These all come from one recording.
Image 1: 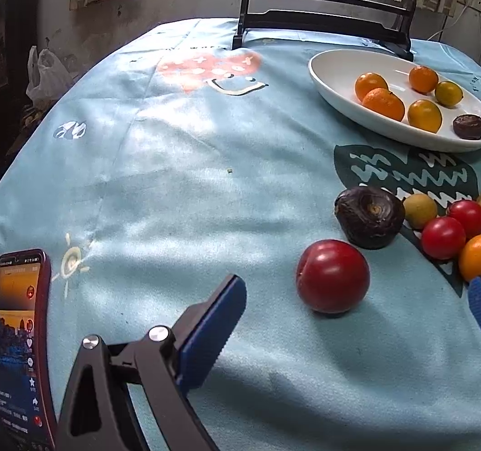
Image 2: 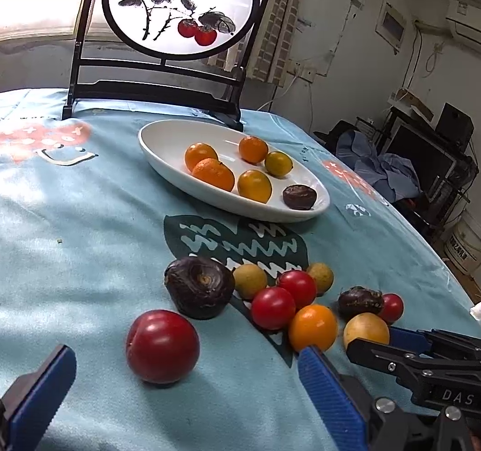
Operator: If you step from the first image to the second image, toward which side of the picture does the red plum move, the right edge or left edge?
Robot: left edge
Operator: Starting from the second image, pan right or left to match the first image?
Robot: left
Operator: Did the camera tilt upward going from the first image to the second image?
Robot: yes
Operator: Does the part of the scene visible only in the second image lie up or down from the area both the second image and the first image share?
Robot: up
